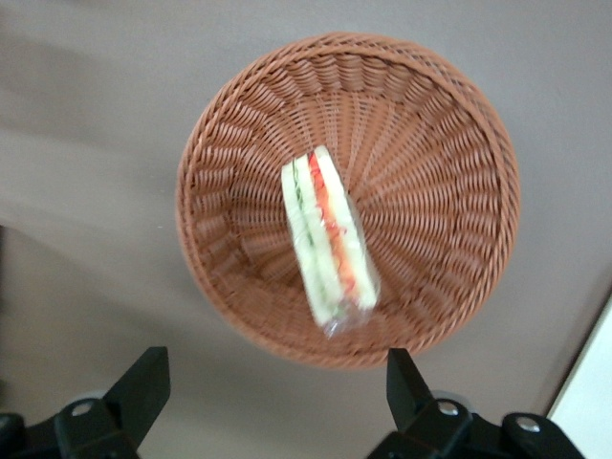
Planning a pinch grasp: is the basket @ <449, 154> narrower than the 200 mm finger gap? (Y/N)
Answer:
N
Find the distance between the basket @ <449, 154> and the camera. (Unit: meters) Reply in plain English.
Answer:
Measured from the camera, the basket @ <449, 154> is 0.336 m away.
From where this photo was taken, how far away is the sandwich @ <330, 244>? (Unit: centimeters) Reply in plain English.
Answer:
The depth of the sandwich @ <330, 244> is 28.0 cm.
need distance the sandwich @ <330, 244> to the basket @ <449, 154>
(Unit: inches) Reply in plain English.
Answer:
The estimated distance from the basket @ <449, 154> to the sandwich @ <330, 244> is 5.8 in.
